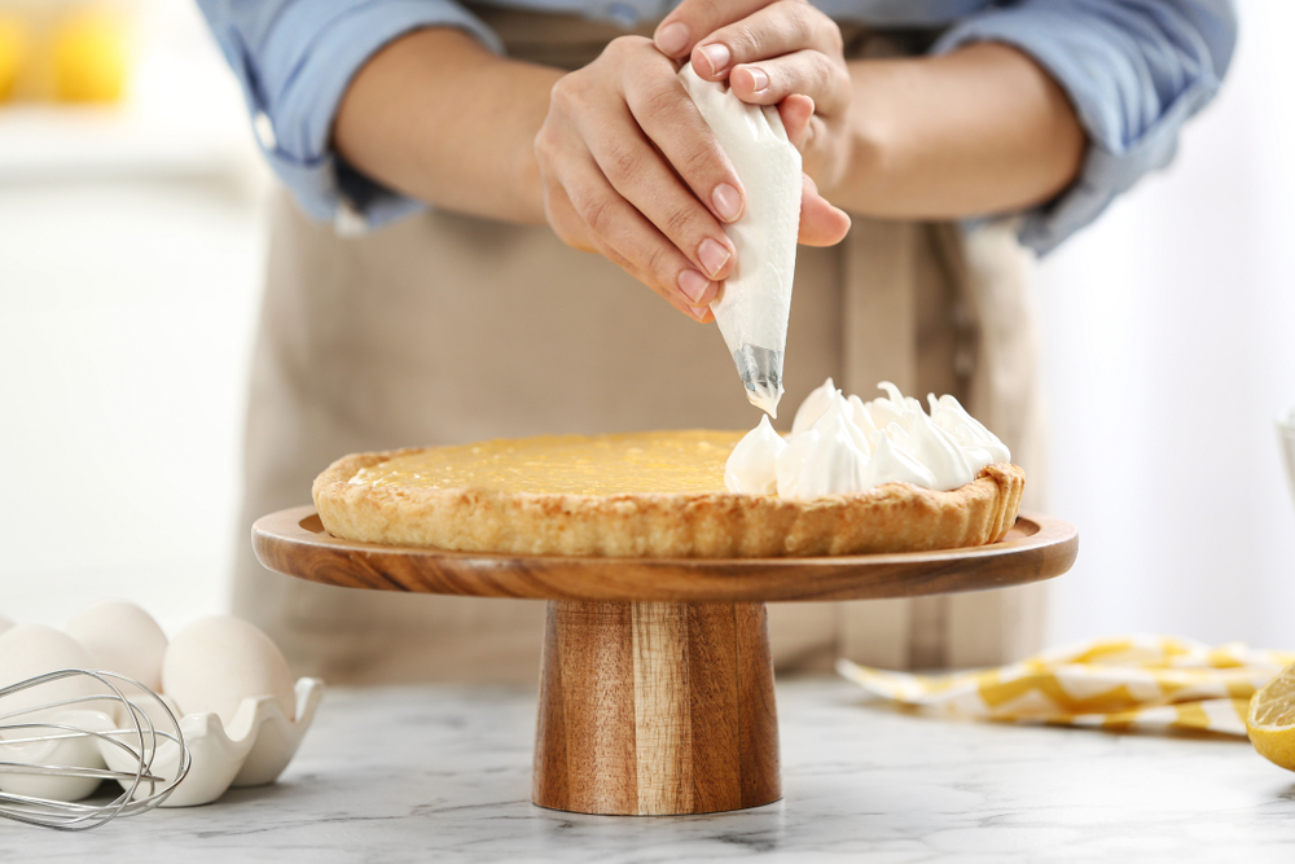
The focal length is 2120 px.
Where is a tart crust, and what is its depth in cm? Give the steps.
Pixel: (664, 516)
Opposite edges: (323, 516), (1012, 521)
Size in the image = sqrt((1012 - 323)^2 + (521 - 516)^2) = 689 px
Physical size: about 22.3 cm
Distance = focal length * physical size / size in the image = 2120 * 22.3 / 689 = 68.6 cm
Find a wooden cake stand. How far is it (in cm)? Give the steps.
Pixel: (661, 649)
Opposite edges: (266, 565), (1062, 571)
Size in the image = sqrt((1062 - 266)^2 + (571 - 565)^2) = 796 px
Physical size: about 27.7 cm
Distance = focal length * physical size / size in the image = 2120 * 27.7 / 796 = 73.8 cm
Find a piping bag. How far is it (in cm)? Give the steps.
Pixel: (756, 235)
Opposite edges: (725, 84), (769, 413)
Size in the image = sqrt((769 - 725)^2 + (413 - 84)^2) = 332 px
Physical size: about 12.0 cm
Distance = focal length * physical size / size in the image = 2120 * 12.0 / 332 = 76.6 cm
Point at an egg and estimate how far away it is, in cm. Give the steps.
Pixel: (224, 669)
Opposite edges: (162, 659), (292, 678)
Size in the image = sqrt((292 - 162)^2 + (678 - 659)^2) = 131 px
Physical size: about 4.8 cm
Distance = focal length * physical size / size in the image = 2120 * 4.8 / 131 = 77.7 cm
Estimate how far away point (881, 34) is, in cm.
109.2
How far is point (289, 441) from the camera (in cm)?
113.9
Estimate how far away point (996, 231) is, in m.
1.10
